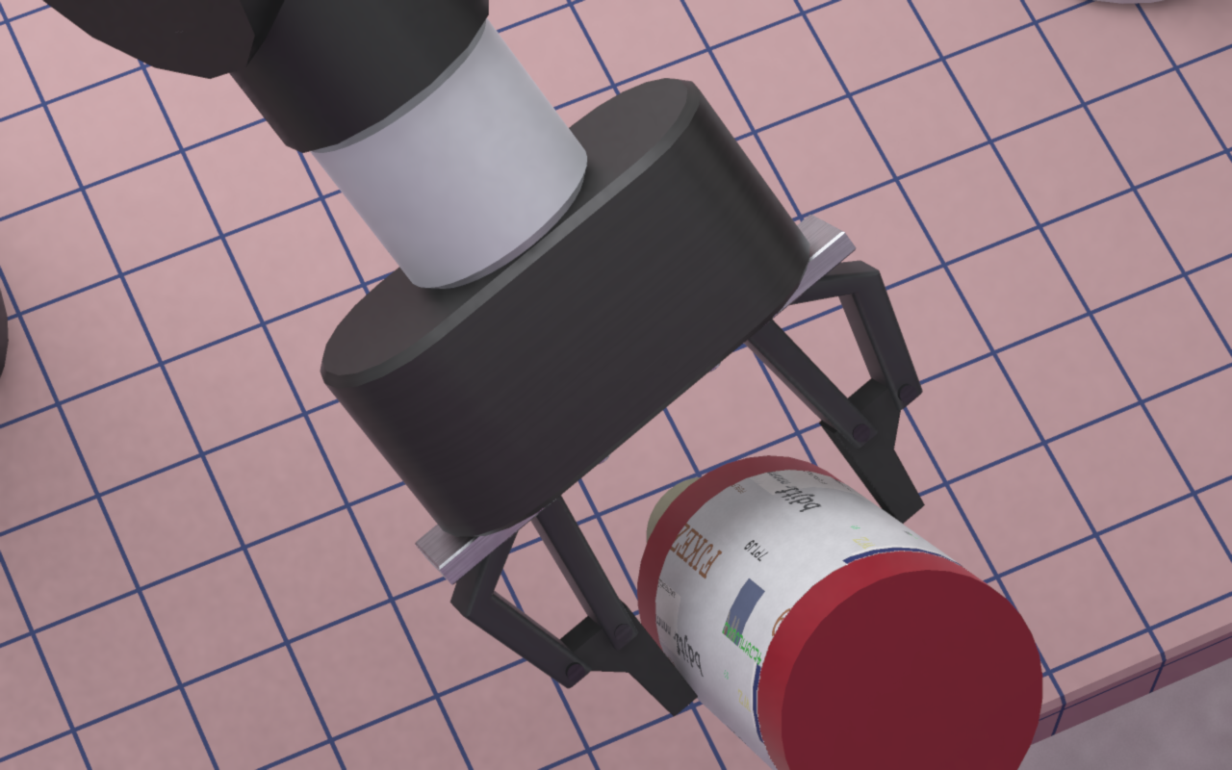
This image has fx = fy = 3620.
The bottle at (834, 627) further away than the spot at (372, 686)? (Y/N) N
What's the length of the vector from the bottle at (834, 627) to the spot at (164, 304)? about 35.5 cm
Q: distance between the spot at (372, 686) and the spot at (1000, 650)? about 27.4 cm
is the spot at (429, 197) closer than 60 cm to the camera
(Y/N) N
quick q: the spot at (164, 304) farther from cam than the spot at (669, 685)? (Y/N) Y
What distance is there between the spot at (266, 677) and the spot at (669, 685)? about 20.8 cm
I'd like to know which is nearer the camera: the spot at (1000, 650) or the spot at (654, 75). the spot at (1000, 650)
